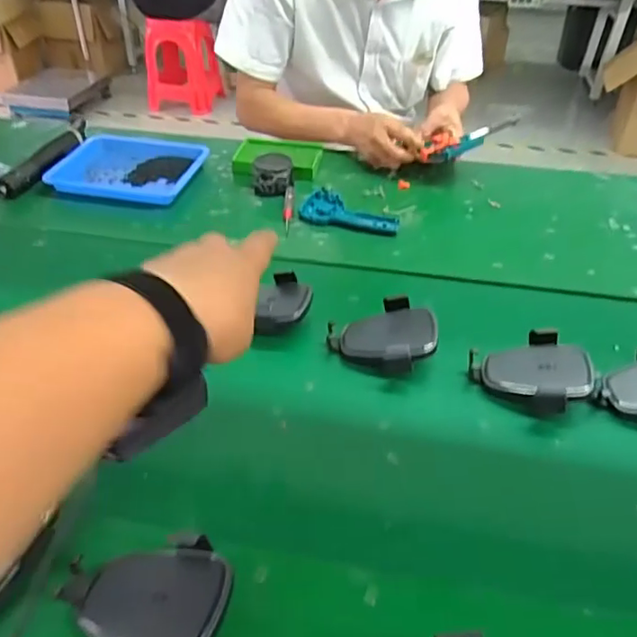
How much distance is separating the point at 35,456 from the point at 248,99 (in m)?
0.915

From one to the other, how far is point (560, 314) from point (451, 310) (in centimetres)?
13.7

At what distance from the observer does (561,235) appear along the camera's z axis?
782mm

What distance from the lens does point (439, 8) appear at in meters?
1.046

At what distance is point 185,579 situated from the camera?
380 mm

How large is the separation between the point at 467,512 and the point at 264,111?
2.599ft

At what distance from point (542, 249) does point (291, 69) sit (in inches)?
24.59

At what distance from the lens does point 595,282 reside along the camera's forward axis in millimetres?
705

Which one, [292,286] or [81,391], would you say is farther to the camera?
[292,286]

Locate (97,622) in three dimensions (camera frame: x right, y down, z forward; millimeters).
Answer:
(-143, 197, 358)

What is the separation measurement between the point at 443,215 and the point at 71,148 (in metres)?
0.633

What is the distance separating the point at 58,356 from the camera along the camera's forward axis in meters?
0.233

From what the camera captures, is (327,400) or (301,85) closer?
(327,400)

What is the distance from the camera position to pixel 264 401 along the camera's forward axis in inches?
21.36

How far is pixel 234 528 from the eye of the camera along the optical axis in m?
0.450

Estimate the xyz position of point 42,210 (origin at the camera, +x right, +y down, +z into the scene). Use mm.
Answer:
(-424, -165, 849)

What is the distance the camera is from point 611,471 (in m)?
0.497

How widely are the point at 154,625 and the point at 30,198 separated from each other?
72.7cm

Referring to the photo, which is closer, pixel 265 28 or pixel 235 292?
pixel 235 292

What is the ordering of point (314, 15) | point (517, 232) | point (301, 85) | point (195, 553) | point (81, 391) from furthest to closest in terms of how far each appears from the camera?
point (301, 85) > point (314, 15) > point (517, 232) > point (195, 553) > point (81, 391)

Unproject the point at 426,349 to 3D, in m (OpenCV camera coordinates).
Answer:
(0.112, 0.032, 0.570)

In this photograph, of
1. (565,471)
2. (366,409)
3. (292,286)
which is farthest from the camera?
(292,286)

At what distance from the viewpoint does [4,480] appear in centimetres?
21.5
